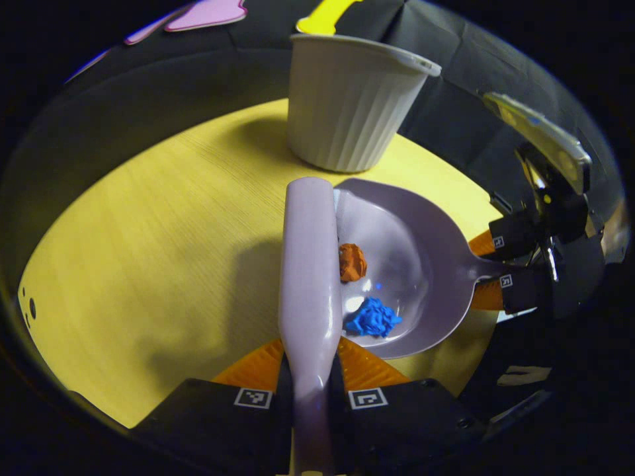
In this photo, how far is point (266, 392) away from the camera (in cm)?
6.3

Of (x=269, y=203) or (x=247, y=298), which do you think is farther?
(x=269, y=203)

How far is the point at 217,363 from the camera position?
0.14 meters

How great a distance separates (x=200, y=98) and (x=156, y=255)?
0.33 meters

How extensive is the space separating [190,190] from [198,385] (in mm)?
264

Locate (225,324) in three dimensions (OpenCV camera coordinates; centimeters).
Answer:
(-8.3, 8.9, 16.5)

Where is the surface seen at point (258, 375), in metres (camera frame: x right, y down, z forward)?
(-0.029, 0.078, 0.082)

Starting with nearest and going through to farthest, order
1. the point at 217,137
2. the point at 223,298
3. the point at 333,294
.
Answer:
the point at 333,294, the point at 223,298, the point at 217,137

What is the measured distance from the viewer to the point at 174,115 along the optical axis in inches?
10.01

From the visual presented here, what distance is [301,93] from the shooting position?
194 mm

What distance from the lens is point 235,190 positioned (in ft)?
0.84

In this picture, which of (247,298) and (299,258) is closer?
(299,258)

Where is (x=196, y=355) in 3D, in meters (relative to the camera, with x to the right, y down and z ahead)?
(-0.111, 0.123, 0.143)

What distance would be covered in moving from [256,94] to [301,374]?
1.736ft

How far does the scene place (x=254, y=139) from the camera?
1.071 feet

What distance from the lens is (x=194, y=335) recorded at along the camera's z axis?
0.15 m

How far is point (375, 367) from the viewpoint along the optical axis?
0.09 meters

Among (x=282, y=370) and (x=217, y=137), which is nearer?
(x=282, y=370)

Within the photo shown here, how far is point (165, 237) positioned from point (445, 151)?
745mm

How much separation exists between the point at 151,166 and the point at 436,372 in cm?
53.2

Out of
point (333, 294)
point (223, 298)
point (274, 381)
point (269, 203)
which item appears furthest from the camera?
point (269, 203)

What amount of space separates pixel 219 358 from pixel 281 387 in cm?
11.1

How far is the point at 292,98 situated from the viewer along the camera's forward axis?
0.21 meters
